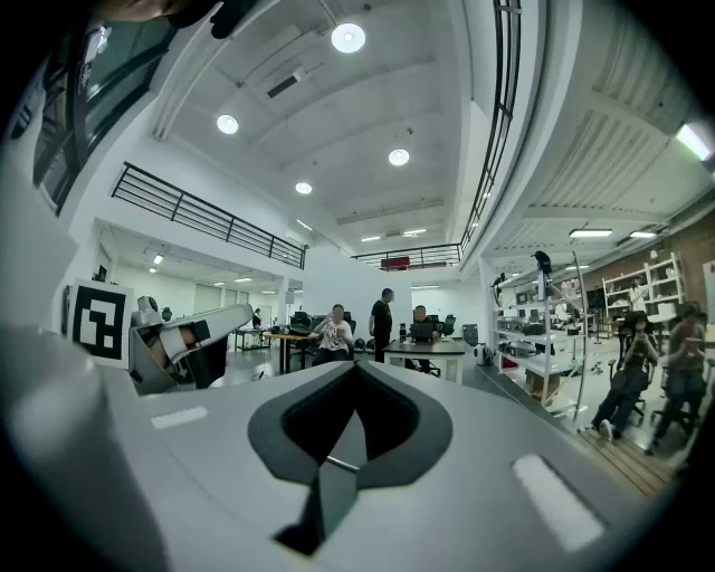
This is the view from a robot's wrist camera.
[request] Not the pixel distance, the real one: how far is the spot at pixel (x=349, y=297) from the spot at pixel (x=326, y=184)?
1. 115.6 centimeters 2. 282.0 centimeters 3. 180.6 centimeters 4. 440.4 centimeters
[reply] 4
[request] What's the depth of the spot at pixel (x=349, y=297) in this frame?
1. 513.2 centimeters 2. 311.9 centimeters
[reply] 1
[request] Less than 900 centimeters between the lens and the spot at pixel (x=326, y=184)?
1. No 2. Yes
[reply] 2
